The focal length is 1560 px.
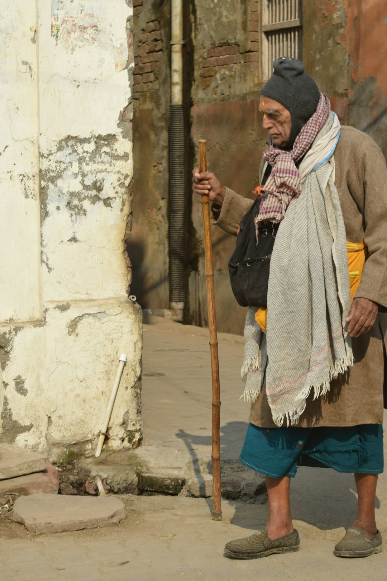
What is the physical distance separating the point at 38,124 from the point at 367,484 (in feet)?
9.24

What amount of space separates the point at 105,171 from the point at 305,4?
27.6ft

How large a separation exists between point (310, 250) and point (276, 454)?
0.83m

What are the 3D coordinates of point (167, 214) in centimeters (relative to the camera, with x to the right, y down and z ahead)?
(-33, -99, 2014)

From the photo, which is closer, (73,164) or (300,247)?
(300,247)

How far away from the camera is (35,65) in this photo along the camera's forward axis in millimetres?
7895

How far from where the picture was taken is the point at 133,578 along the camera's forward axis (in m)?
5.54

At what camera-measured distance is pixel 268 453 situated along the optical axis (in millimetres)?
6031

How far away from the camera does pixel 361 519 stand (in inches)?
243

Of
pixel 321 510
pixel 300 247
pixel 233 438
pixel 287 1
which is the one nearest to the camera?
pixel 300 247

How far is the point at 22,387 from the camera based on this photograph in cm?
784

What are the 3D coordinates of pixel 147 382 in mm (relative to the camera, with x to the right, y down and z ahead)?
(-376, 744, 12586)

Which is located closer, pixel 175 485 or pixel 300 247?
pixel 300 247

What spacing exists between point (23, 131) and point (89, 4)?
779 millimetres

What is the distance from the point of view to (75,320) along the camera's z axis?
810 centimetres

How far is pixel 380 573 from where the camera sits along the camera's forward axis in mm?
5727

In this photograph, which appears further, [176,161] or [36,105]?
[176,161]

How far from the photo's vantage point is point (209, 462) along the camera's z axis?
26.6 feet

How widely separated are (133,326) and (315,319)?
2776 mm

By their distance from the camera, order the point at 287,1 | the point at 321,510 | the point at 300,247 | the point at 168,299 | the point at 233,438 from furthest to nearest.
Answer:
the point at 168,299 > the point at 287,1 > the point at 233,438 > the point at 321,510 > the point at 300,247

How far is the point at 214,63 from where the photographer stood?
1853cm

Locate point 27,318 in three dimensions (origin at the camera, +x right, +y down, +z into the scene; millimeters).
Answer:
(-853, 142, 7973)

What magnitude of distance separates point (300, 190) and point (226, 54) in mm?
12506
